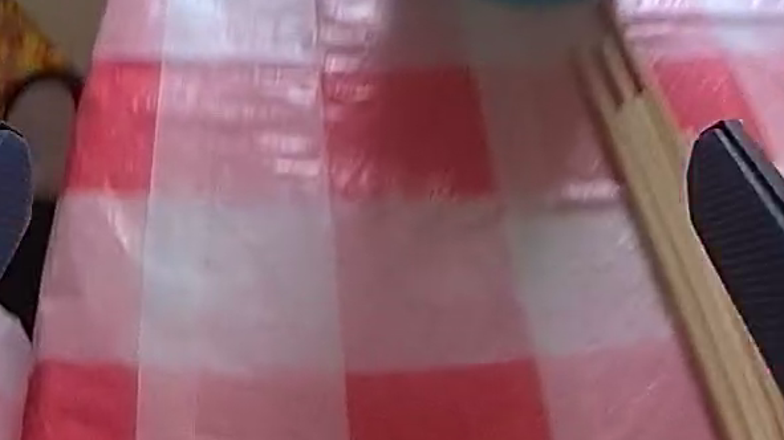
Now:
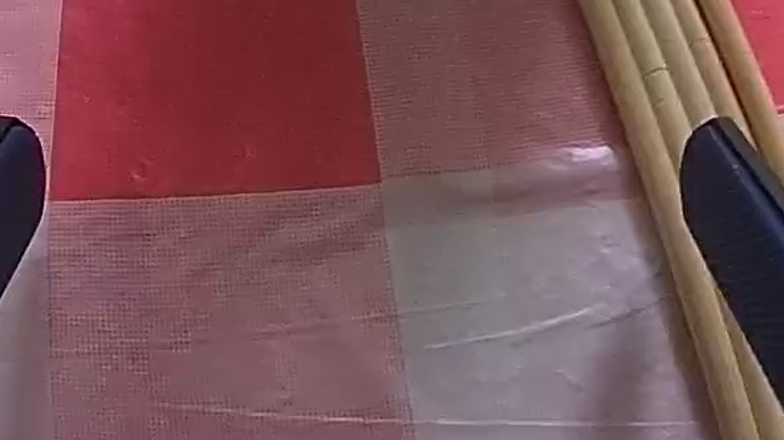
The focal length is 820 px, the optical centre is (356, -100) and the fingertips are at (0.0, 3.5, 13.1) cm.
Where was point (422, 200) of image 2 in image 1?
[521, 208]
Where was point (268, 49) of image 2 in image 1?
[438, 134]
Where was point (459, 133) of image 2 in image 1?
[539, 178]
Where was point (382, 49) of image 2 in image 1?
[498, 137]
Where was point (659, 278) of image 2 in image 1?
[643, 246]
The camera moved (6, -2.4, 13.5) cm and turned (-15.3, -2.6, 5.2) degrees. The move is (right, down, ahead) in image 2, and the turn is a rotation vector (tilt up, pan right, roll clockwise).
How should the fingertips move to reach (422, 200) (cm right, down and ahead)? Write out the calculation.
In image 1: (521, 208)
Lens distortion: too large to triangulate
Depth by eye ~ 12.6 cm
Right of the camera ~ 1.1 cm
Down from the camera ~ 4.9 cm
From the fingertips = (right, down, depth) - fingertips = (1.1, 4.9, 12.6) - (0.0, 3.5, 13.1) = (1.1, 1.4, -0.5) cm
Would the fingertips close on that exact spot? maybe
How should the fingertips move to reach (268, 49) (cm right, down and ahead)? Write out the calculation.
In image 1: (438, 134)
Lens distortion: small
Corrected for the turn = (438, 134) rotated by (15.3, 2.6, -5.2) degrees = (483, -100)
Parallax in x = 483 - 268 = 215 px
Pixels from centre = 483 - 356 = 127 px
Depth = (focal length * move right - pixels from centre * move ahead) / parallax = (820 * 6 - 127 * 13.5) / 215 = (4920 - 1714.5) / 215 = 3205.5 / 215 = 14.9 cm
Right of the camera = (x - centre x) * depth / focal length = (268 - 356) * 14.9 / 820 = -1.6 cm
Down from the camera = (y - centre y) * depth / focal length = (49 - (-100)) * 14.9 / 820 = 2.7 cm
From the fingertips = (right, down, depth) - fingertips = (-1.6, 2.7, 14.9) - (0.0, 3.5, 13.1) = (-1.6, -0.8, 1.8) cm
Would the fingertips close on that exact spot? no
